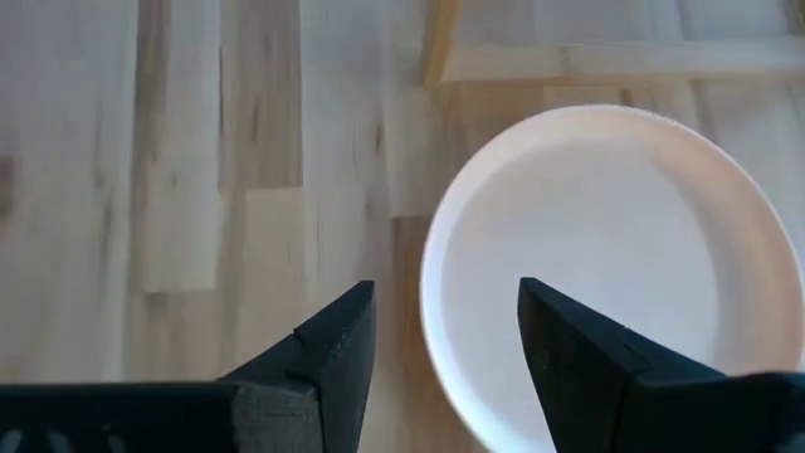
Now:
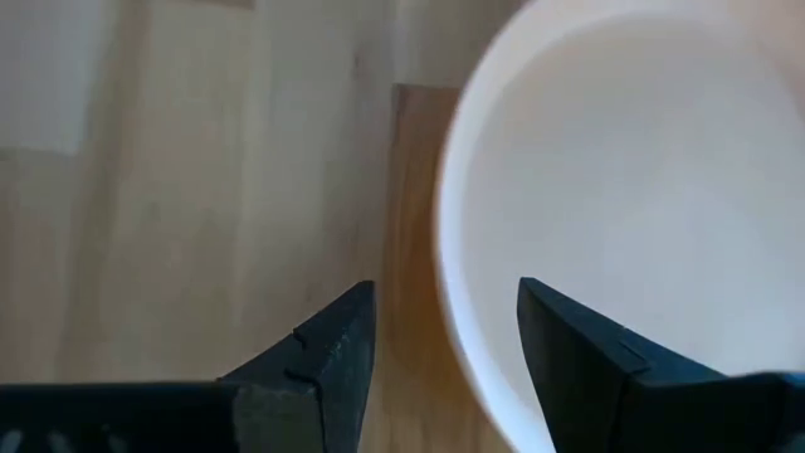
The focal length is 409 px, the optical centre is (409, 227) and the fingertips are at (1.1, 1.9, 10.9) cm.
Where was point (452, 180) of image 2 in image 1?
[431, 263]
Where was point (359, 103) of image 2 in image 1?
[370, 233]
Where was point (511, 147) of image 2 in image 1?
[472, 243]
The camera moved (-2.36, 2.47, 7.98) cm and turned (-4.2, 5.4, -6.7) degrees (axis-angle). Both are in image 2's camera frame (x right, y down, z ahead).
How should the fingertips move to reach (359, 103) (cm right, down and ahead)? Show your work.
In image 1: (370, 233)
Lens distortion: small
Corrected for the turn = (370, 233) rotated by (4.2, -5.4, 6.7) degrees = (332, 196)
Shift in y = 196 - 103 = 93 px
Pixels from centre = 196 - 227 = -31 px
Depth = (focal length × move down - pixels from centre × move ahead) / shift = (409 × 2.47 - (-31) × 7.98) / 93 = (1010.23 - (-247.38)) / 93 = 1257.61 / 93 = 13.5 cm
Right of the camera = (x - centre x) × depth / focal length = (359 - 409) × 13.5 / 409 = -1.7 cm
Down from the camera = (y - centre y) × depth / focal length = (103 - 227) × 13.5 / 409 = -4.1 cm
Offset = (right, down, depth) - fingertips = (-1.7, -4.1, 13.5) - (1.1, 1.9, 10.9) = (-2.8, -6.0, 2.6) cm
Would the fingertips close on that exact spot? no
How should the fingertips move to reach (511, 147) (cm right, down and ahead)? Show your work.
In image 1: (472, 243)
Lens distortion: small
Corrected for the turn = (472, 243) rotated by (4.2, -5.4, 6.7) degrees = (433, 218)
Shift in x = 433 - 511 = -78 px
Pixels from centre = 433 - 409 = 24 px
Depth = (focal length × move right - pixels from centre × move ahead) / shift = (409 × (-2.36) - 24 × 7.98) / (-78) = (-965.24 - 191.52) / (-78) = -1156.76 / (-78) = 14.8 cm
Right of the camera = (x - centre x) × depth / focal length = (511 - 409) × 14.8 / 409 = 3.7 cm
Down from the camera = (y - centre y) × depth / focal length = (147 - 227) × 14.8 / 409 = -2.9 cm
Offset = (right, down, depth) - fingertips = (3.7, -2.9, 14.8) - (1.1, 1.9, 10.9) = (2.6, -4.8, 3.9) cm
Would the fingertips close on that exact spot? no
